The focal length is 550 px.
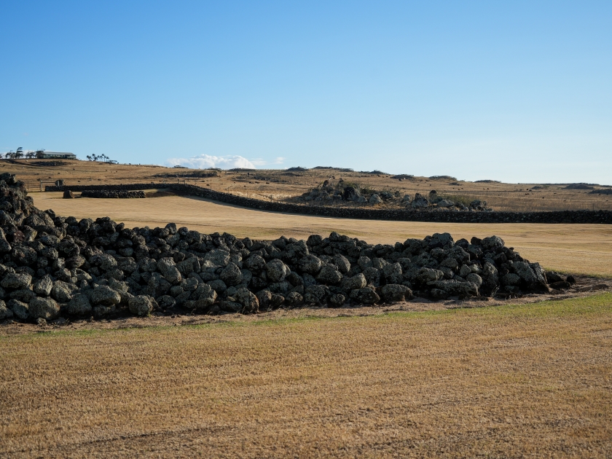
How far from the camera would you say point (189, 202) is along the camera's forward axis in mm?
53125

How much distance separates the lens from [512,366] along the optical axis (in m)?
9.00

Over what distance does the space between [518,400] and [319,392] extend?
8.97 feet

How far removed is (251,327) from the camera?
11.5 meters

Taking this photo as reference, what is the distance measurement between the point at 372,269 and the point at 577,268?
8.88m

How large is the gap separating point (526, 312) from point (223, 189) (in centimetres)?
5463

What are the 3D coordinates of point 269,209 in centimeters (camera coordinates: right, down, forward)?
(-343, -190, 5253)

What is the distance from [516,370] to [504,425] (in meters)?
2.14

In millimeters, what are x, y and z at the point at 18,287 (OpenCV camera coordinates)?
(-6369, 1284, 12250)

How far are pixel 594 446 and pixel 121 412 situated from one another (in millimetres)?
5780

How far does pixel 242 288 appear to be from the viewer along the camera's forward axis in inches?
527

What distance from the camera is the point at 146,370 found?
868 cm

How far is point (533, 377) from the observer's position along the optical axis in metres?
8.48

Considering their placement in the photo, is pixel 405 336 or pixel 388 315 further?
pixel 388 315

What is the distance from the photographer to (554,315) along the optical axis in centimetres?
1262

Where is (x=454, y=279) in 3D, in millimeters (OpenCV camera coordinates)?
(4144, 1388, 15375)

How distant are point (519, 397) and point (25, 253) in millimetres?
11321

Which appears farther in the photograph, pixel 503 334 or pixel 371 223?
pixel 371 223

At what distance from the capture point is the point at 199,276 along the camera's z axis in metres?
14.0

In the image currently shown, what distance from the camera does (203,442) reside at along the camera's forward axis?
21.0 feet

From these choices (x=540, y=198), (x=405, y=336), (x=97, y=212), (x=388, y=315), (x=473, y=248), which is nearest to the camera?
(x=405, y=336)

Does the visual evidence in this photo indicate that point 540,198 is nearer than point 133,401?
No

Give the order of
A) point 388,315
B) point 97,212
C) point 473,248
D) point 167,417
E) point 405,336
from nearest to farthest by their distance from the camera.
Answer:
point 167,417, point 405,336, point 388,315, point 473,248, point 97,212
